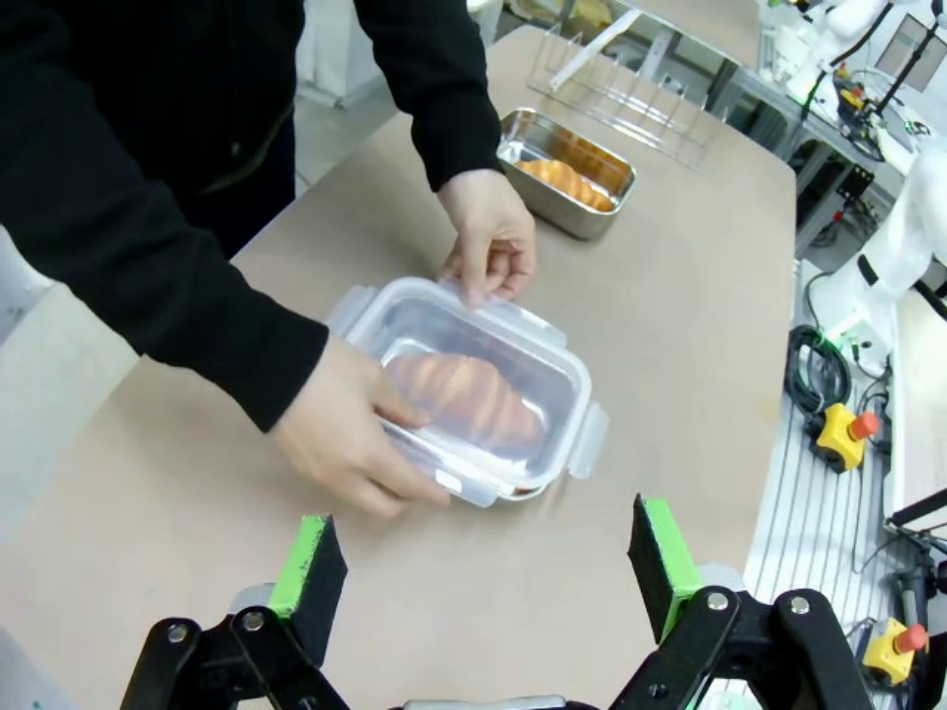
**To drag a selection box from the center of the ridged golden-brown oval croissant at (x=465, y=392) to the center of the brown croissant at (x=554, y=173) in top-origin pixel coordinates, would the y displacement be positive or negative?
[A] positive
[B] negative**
[B] negative

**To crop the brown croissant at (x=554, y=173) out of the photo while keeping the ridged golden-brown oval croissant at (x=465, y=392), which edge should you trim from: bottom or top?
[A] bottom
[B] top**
[B] top

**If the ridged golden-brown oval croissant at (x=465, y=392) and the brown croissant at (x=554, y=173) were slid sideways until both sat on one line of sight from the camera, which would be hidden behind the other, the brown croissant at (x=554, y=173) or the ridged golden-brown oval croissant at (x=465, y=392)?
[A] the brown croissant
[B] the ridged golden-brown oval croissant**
[A] the brown croissant

